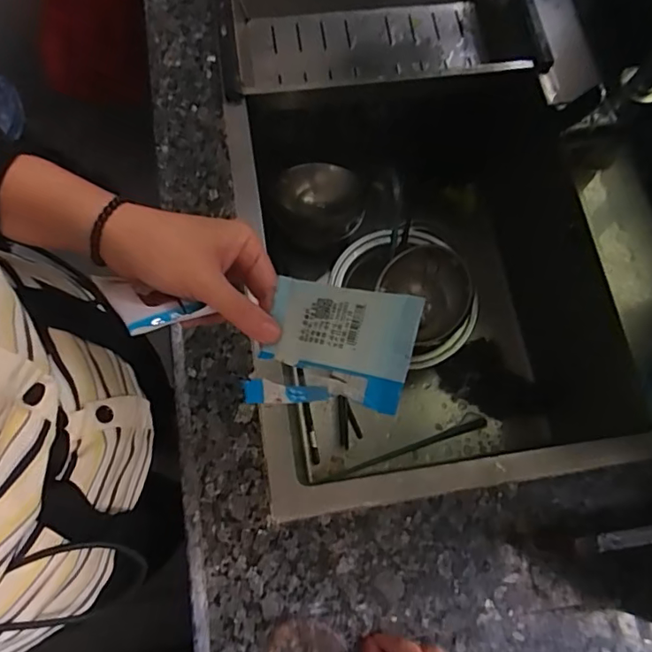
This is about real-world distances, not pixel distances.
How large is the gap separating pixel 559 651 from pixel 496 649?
2.12 inches

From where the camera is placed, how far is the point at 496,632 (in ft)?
1.424

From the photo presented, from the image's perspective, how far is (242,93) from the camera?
620mm

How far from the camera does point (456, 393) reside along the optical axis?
710 mm

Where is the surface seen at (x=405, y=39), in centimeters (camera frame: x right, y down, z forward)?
(10.6, -37.9, 72.1)

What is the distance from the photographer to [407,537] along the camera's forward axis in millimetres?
461

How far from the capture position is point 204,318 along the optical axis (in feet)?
1.086

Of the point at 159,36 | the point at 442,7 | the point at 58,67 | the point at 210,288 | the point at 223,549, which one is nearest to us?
the point at 210,288

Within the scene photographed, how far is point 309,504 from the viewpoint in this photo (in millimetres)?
469

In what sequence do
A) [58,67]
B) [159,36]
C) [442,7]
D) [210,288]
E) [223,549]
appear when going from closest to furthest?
[210,288], [223,549], [159,36], [442,7], [58,67]

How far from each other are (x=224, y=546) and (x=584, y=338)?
0.495m

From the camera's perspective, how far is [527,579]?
17.76 inches

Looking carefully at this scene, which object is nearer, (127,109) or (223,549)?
(223,549)

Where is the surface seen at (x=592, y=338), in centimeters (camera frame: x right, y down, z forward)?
(33.0, 1.6, 65.3)

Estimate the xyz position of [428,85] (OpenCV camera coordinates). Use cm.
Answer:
(12.2, -28.4, 64.2)

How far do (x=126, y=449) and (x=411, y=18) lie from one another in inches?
25.98

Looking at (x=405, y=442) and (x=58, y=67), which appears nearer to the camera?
(x=405, y=442)

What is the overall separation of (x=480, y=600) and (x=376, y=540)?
0.334ft

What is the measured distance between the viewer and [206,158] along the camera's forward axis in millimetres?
587

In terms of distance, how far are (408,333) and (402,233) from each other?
0.441m

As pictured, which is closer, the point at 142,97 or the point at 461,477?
the point at 461,477

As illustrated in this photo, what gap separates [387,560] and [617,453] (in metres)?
0.242

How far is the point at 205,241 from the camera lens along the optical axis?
1.073 feet
